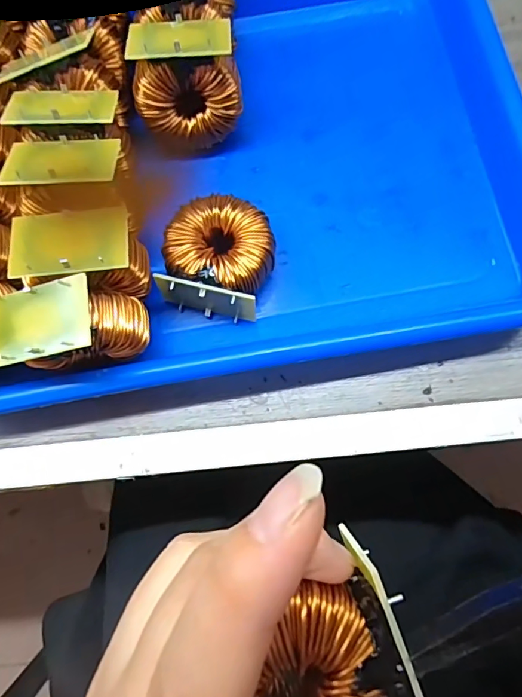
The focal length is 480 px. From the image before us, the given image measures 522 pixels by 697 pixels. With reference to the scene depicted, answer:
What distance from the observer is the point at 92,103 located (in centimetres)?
23.1

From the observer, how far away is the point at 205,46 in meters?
0.224

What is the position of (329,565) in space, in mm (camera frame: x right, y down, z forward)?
(17, 54, 119)

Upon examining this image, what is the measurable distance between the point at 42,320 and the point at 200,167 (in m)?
0.133

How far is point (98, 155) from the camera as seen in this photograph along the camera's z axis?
8.54 inches

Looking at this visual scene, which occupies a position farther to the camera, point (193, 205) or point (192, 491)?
point (192, 491)

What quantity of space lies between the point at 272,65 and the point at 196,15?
0.064 metres

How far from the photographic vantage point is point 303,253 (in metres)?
0.262

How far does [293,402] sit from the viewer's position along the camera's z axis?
0.245 metres

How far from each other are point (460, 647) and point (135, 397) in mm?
180

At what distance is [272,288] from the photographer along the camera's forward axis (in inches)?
10.14

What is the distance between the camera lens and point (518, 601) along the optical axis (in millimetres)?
114

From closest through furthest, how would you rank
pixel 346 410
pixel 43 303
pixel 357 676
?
pixel 357 676, pixel 43 303, pixel 346 410

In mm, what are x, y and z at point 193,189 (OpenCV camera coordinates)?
(-38, -90, 270)

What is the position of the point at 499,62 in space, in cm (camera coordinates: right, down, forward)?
(12.8, -15.4, 25.8)

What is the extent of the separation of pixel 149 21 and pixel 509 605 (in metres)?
0.288

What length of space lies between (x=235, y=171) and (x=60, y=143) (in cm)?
9.5

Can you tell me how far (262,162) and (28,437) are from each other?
0.197 meters

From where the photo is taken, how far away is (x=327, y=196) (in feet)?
0.886

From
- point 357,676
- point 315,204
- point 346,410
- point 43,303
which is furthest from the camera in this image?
point 315,204

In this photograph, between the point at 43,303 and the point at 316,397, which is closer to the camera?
the point at 43,303

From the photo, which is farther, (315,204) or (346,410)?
(315,204)

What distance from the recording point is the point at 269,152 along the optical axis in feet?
0.914
